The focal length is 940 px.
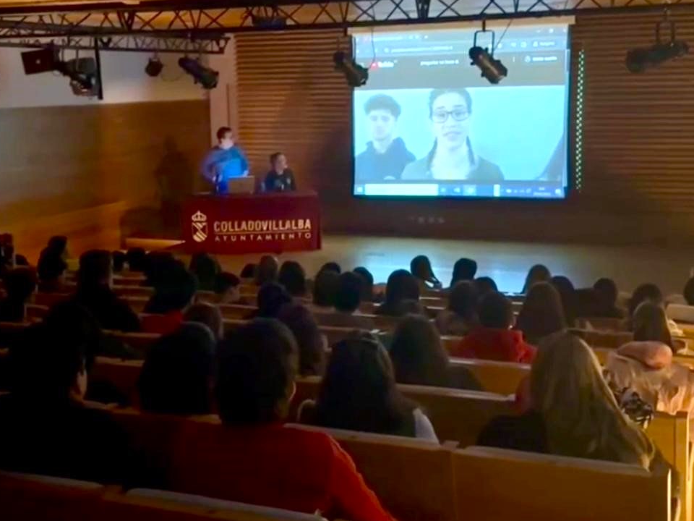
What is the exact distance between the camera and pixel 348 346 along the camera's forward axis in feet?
9.06

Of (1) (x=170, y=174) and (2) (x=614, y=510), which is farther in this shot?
(1) (x=170, y=174)

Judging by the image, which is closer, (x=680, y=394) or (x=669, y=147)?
(x=680, y=394)

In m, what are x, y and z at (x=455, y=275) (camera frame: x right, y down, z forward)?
(0.75, 0.10, 6.62)

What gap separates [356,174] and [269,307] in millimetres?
7648

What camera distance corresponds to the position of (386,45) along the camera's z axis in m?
11.4

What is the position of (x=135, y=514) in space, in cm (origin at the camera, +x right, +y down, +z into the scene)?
(-47, 57, 211)

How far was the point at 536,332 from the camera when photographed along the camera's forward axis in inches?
187

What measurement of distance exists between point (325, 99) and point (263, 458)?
1022cm

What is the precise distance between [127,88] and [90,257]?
7.07m

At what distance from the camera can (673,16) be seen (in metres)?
10.5

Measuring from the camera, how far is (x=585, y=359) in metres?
2.77

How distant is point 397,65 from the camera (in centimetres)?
1146

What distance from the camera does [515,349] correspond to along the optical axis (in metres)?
4.30

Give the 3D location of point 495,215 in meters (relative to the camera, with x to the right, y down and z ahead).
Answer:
(1.78, -0.55, 11.48)

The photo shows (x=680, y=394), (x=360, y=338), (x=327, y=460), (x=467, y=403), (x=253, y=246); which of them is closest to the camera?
(x=327, y=460)

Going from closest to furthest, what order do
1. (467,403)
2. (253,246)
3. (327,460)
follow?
(327,460), (467,403), (253,246)

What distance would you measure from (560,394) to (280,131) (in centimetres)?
1006

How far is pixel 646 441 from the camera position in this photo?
280 centimetres

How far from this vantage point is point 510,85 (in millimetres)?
11095

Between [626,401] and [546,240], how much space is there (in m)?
8.04

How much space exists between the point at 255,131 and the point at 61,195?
3.25 m

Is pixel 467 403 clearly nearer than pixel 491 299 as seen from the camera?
Yes
